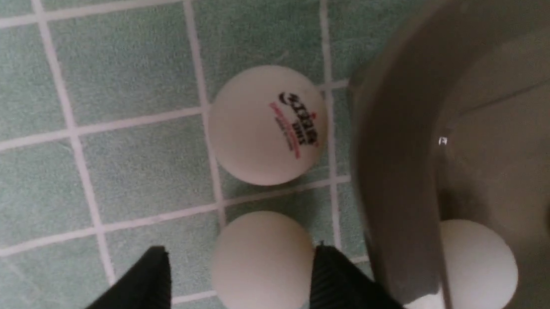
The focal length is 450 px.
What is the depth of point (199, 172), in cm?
17.1
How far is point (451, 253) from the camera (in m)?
0.162
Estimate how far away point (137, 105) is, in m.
0.158
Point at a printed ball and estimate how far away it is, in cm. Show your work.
Location: (268, 125)
Edge pixels: (261, 65), (276, 185)
Size in the image = sqrt((276 - 261)^2 + (185 - 65)^2) = 121 px
Actual size ≈ 3.7 cm
Distance = focal length * actual size / size in the image = 450 * 3.7 / 121 = 13.8 cm
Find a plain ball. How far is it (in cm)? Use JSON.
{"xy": [262, 265], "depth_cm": 14.9}
